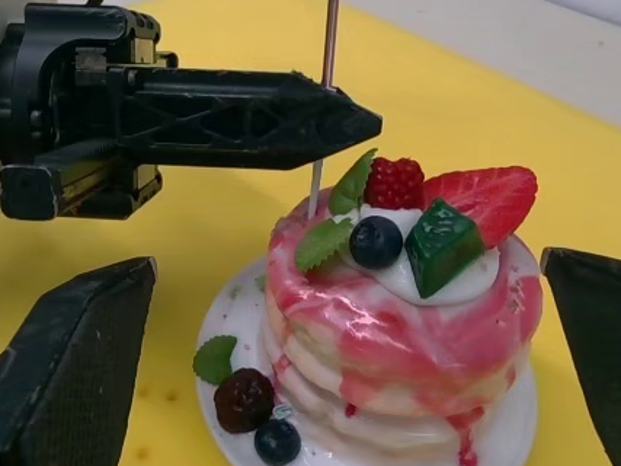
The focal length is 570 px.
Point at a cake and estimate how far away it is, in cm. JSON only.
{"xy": [406, 293], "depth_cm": 15.3}
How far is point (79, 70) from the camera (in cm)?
15.6
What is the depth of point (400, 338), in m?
0.15
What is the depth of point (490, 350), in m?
0.15
